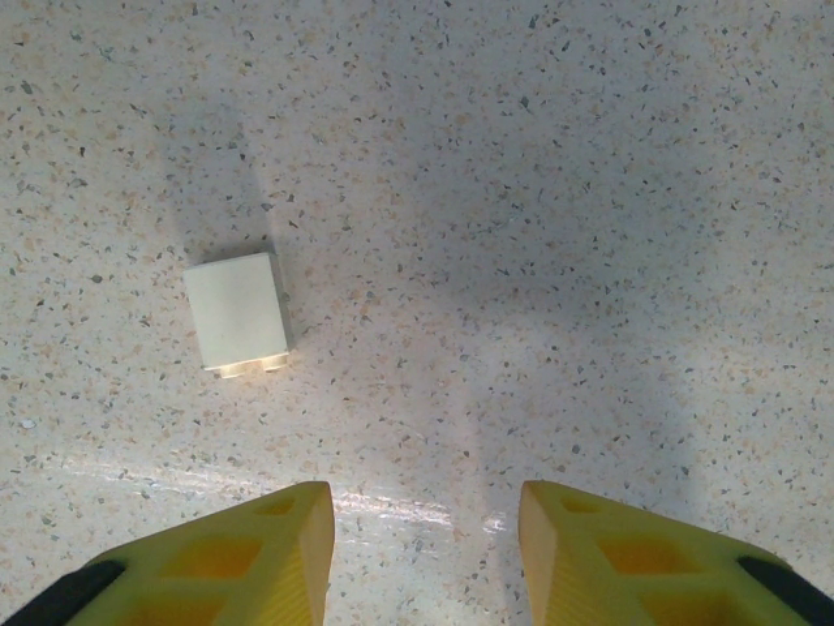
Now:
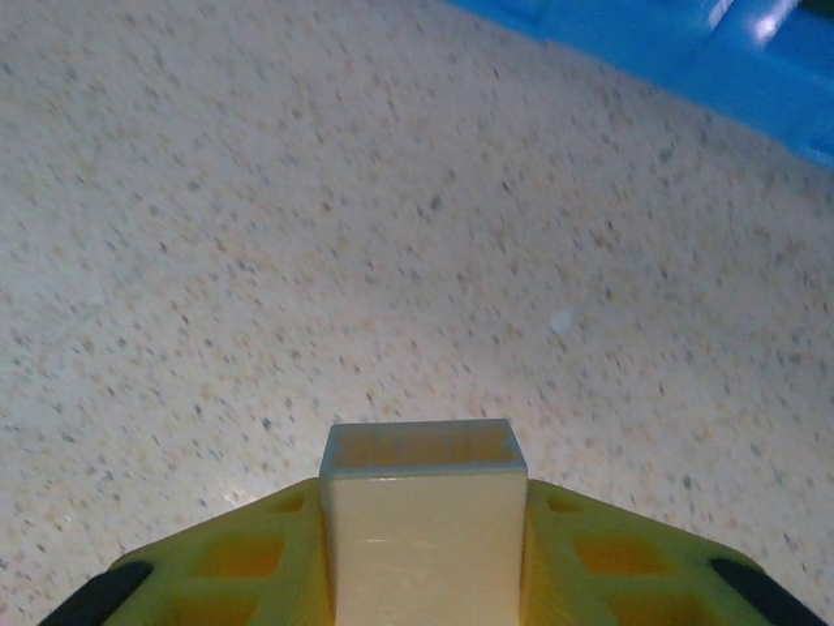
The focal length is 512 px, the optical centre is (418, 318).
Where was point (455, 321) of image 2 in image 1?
out of view
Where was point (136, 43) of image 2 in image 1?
out of view
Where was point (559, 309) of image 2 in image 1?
out of view
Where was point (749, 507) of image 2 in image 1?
[91, 91]
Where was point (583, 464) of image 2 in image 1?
out of view
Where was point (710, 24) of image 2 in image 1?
out of view
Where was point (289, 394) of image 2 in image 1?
out of view
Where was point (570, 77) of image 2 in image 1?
out of view
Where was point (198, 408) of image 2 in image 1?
out of view
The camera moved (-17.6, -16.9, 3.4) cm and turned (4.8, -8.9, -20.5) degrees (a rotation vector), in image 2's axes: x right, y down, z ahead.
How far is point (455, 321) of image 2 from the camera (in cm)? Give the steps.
In image 1: out of view, so can't triangulate
Estimated depth: about 18.9 cm
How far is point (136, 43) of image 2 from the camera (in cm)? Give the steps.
In image 1: out of view, so can't triangulate
Estimated depth: about 20.2 cm
